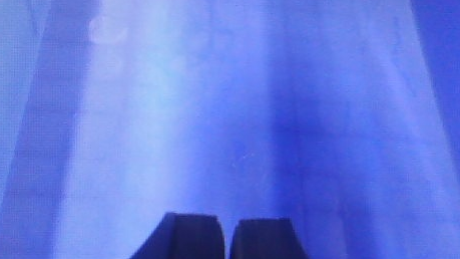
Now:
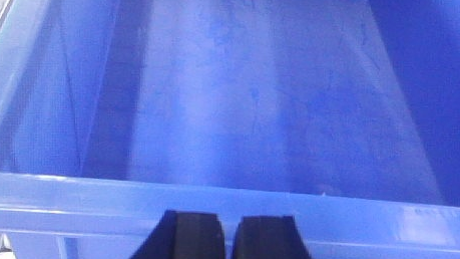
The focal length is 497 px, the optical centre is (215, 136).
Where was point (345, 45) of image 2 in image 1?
[370, 55]
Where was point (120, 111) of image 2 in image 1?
[41, 195]
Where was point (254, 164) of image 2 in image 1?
out of view
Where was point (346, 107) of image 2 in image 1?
[367, 165]
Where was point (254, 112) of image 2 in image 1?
[236, 183]
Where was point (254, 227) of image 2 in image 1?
on the gripper
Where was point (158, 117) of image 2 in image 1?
[97, 202]
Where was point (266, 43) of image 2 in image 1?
[259, 58]
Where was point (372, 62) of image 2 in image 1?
[406, 84]
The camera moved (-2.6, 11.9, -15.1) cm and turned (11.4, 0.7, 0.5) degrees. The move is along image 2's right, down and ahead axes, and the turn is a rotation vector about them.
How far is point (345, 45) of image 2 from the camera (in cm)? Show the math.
In image 1: (370, 55)
Lens distortion: small
Without the rotation = (370, 55) rotated by (-11.4, -0.7, -0.5) degrees = (361, 153)
Shift in y = 153 - 45 = 108 px
Pixels from centre = 153 - 136 = 17 px
Depth = (focal length × move down - pixels from centre × move ahead) / shift = (497 × 11.9 - 17 × (-15.1)) / 108 = (5914.3 - (-256.7)) / 108 = 6171 / 108 = 57.1 cm
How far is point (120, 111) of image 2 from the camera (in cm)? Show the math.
In image 1: (41, 195)
Lens distortion: small
Without the rotation = (41, 195) rotated by (-11.4, -0.7, -0.5) degrees = (27, 301)
Shift in y = 301 - 111 = 190 px
Pixels from centre = 301 - 136 = 165 px
Depth = (focal length × move down - pixels from centre × move ahead) / shift = (497 × 11.9 - 165 × (-15.1)) / 190 = (5914.3 - (-2491.5)) / 190 = 8405.8 / 190 = 44.2 cm
